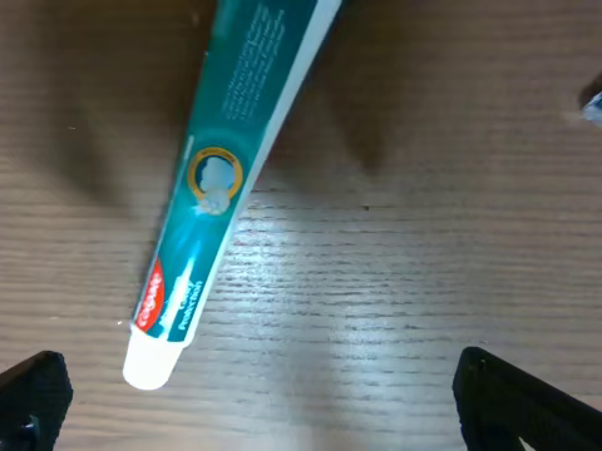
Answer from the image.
Aiming the tool tip at the teal toothpaste tube without moving forward requires 0.2 in to the right and 2.8 in up.
The axial distance from the jaws to the teal toothpaste tube is 1.6 in.
